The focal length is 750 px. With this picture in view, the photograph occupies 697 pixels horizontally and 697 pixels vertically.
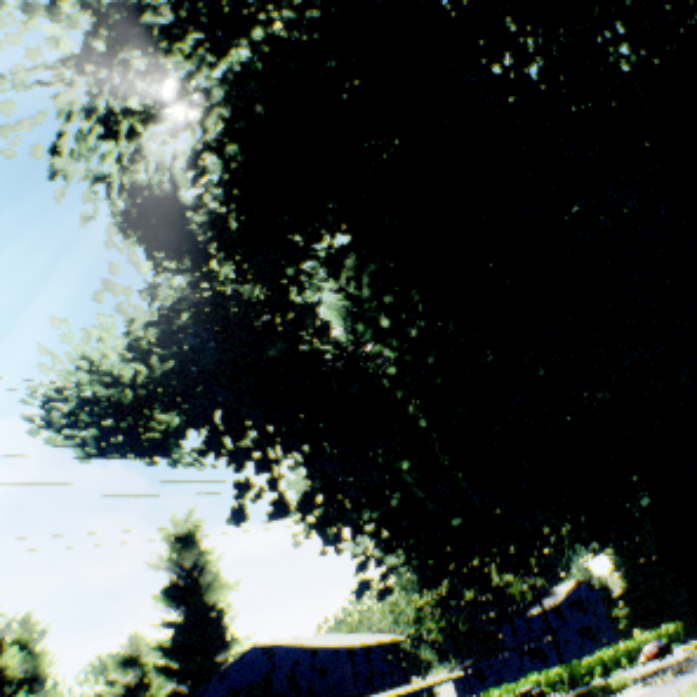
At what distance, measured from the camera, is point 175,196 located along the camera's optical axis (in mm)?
14789

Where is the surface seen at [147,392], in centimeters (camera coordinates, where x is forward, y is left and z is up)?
(1677, 410, -85)

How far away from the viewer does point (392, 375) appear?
12.5m

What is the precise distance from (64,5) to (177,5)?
5.77 feet

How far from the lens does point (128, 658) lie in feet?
257

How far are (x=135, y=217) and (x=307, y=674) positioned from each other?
4264 cm

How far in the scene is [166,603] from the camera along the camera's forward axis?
242 ft

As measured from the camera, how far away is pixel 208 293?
17466mm

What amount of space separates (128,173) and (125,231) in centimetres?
108

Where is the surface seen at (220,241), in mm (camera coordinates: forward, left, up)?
(13726, 2180, 1943)

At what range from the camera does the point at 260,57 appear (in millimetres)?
12034

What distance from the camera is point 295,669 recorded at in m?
50.6

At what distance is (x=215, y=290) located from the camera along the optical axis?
1625cm

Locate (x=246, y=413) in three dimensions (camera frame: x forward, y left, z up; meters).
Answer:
(9.55, 1.18, -0.75)

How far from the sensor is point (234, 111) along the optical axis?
12.5 metres
